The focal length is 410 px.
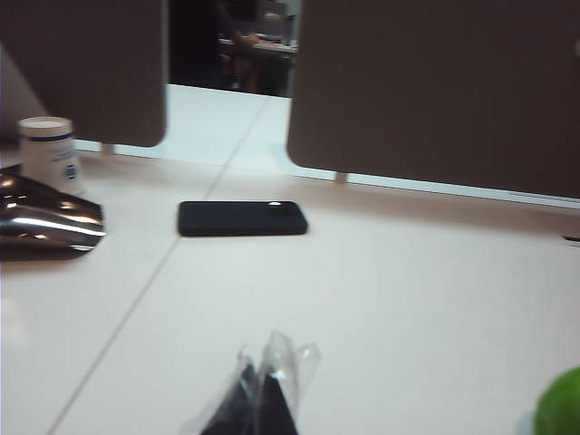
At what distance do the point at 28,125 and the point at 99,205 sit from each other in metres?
0.121

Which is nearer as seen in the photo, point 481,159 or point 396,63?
point 396,63

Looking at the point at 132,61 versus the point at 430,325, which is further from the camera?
the point at 132,61

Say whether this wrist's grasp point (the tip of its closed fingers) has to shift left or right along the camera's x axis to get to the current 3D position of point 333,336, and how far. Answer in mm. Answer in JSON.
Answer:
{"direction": "right", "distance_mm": 40}

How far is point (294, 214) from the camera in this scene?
1.773ft

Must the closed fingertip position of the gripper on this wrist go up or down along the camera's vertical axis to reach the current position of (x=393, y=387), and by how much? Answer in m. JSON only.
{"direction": "down", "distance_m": 0.091}

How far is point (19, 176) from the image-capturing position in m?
0.470

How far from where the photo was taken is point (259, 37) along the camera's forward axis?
335.8cm

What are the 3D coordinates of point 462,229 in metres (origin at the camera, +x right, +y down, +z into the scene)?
(0.232, 0.016, 0.580)

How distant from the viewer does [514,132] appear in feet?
2.102

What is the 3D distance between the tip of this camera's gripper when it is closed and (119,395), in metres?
0.235

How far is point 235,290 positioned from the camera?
0.400 meters

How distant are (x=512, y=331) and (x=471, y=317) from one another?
37mm

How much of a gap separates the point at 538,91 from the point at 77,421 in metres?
0.683

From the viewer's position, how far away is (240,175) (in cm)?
67.6

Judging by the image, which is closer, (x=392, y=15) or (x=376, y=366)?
(x=376, y=366)

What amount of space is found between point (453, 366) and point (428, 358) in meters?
0.020

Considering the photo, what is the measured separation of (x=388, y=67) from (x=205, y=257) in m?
0.385

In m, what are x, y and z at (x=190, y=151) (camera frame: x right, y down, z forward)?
(-0.197, -0.123, 0.760)

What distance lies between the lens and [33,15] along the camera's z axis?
580mm

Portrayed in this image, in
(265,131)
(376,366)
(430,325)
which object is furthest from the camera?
(265,131)

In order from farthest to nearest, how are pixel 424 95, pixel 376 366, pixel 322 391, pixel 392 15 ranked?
pixel 424 95 > pixel 392 15 > pixel 376 366 > pixel 322 391

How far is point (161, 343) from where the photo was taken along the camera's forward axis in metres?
0.329

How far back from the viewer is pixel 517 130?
63.8 centimetres

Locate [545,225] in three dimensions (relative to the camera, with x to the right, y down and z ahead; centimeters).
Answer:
(37.2, 1.0, 62.2)

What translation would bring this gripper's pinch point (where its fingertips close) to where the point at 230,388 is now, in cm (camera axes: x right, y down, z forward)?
(-3.9, 8.5, 20.4)

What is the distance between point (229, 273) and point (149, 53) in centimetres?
37.2
